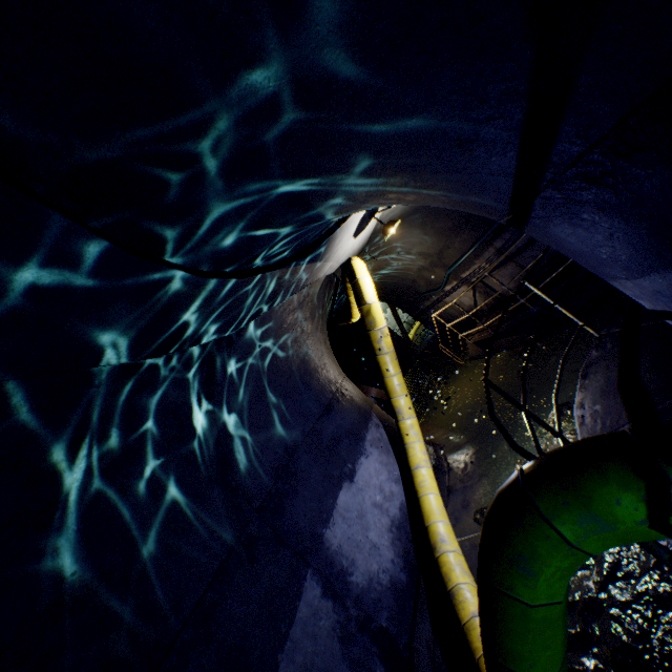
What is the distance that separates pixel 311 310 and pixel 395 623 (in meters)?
4.90

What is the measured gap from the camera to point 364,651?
12.4ft

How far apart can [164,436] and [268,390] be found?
2054 mm

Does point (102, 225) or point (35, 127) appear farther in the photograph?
point (102, 225)

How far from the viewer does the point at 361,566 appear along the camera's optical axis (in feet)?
15.1

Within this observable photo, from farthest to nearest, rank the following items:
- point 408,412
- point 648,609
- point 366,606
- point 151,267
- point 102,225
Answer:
point 408,412
point 366,606
point 648,609
point 151,267
point 102,225

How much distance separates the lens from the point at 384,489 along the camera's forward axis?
5.76 meters

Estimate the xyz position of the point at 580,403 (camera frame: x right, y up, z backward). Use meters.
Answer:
(2.89, -0.80, -3.98)

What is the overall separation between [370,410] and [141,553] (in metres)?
4.97

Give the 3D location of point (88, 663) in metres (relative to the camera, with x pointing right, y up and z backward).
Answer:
(-1.59, -2.10, -2.16)

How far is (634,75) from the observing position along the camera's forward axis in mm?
1245

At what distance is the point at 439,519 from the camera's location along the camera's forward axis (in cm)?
510

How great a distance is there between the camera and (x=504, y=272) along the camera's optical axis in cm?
850

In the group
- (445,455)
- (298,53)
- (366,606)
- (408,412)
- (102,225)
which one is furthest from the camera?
(445,455)

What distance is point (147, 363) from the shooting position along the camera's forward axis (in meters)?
2.83

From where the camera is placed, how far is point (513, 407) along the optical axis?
7156 millimetres

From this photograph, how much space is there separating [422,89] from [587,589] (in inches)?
178

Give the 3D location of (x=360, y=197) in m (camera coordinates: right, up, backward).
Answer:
(0.18, 1.02, -2.48)

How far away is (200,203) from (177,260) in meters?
0.56

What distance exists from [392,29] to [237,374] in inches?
158

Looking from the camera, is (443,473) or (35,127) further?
(443,473)

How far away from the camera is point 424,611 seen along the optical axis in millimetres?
4492

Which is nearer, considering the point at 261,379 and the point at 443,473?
the point at 261,379
